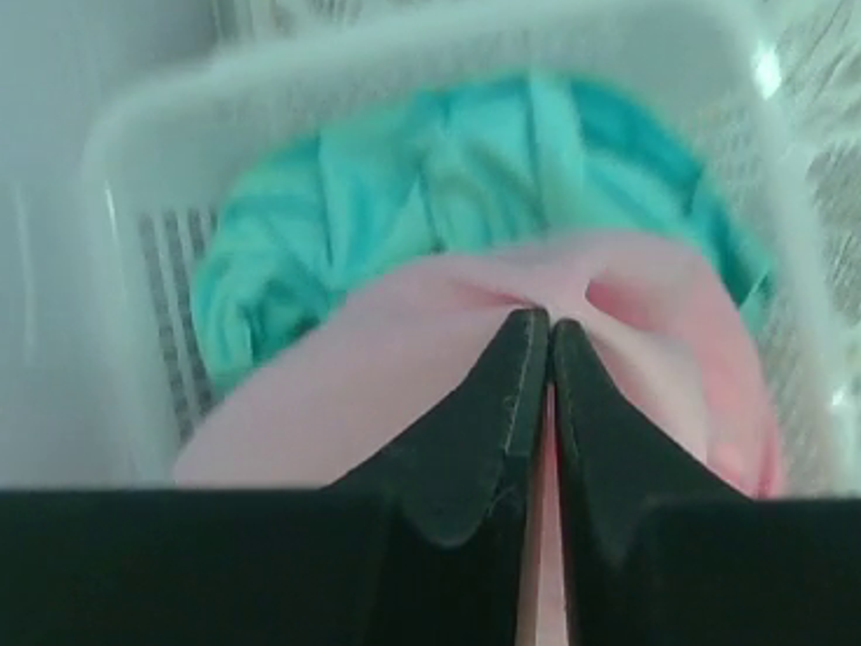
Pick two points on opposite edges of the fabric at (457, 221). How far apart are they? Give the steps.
Real size ≈ 20.7 cm
Edge pixels: (208, 252), (712, 191)
Size in pixels = √((712 - 208)² + (252 - 191)²) = 508 px
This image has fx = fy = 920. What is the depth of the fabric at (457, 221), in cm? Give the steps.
Distance from the camera = focal length × real size / size in pixels = 920 × 20.7 / 508 = 37.5 cm
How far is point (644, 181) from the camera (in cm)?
36.3
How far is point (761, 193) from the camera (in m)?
0.33
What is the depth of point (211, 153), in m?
0.38
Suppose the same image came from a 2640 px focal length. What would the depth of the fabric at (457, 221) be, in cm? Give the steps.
Distance from the camera = focal length × real size / size in pixels = 2640 × 20.7 / 508 = 107.6 cm
